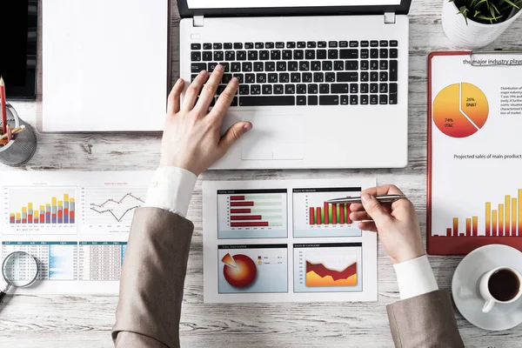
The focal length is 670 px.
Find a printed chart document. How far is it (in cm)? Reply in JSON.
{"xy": [286, 243], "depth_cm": 115.4}
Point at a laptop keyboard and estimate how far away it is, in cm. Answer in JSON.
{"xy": [304, 71], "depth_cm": 112.1}
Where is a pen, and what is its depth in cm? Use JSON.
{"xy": [378, 198], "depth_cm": 110.8}
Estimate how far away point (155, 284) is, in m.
1.022
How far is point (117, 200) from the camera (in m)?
1.162
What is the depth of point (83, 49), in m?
1.132
